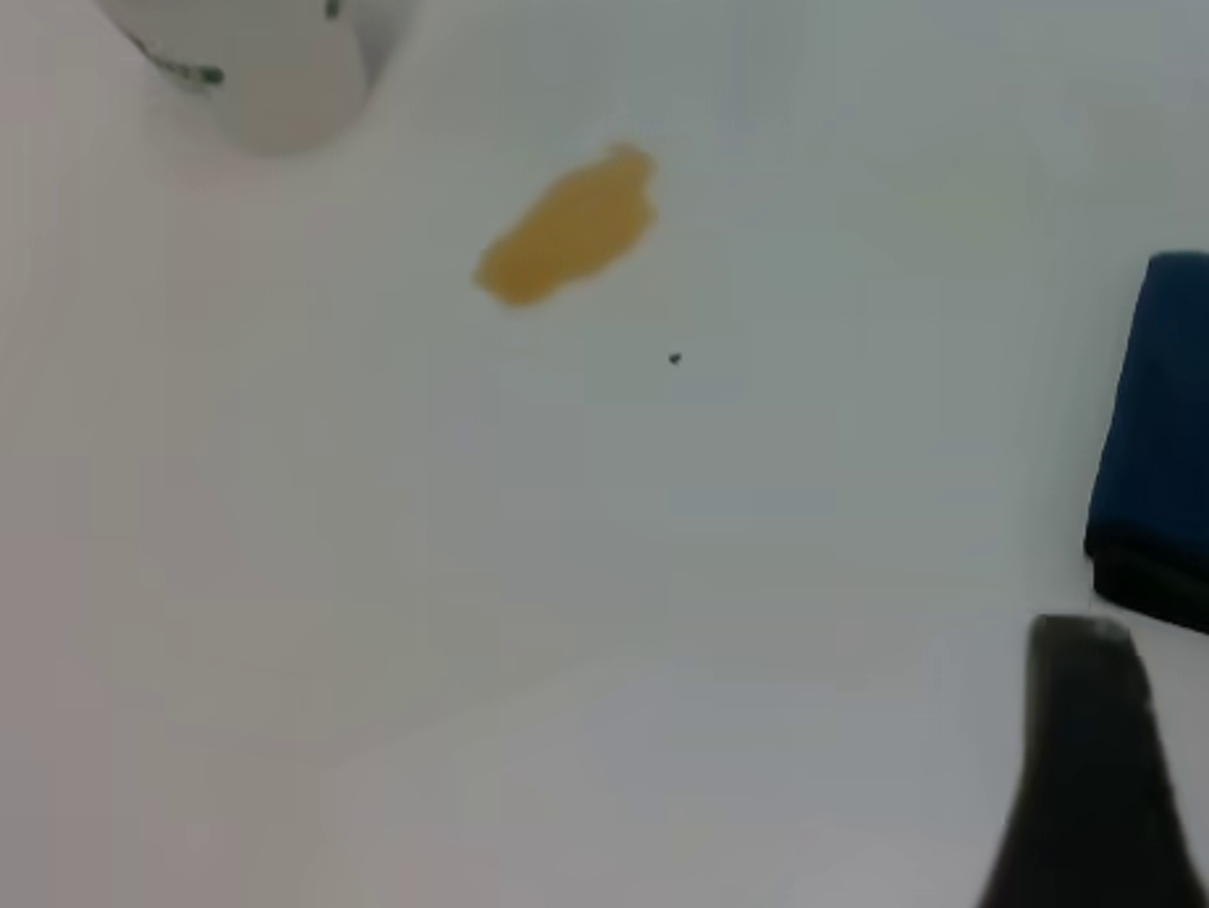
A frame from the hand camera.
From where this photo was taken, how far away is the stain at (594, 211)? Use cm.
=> It's 56.6 centimeters away.
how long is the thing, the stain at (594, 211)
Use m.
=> It's about 0.075 meters long.
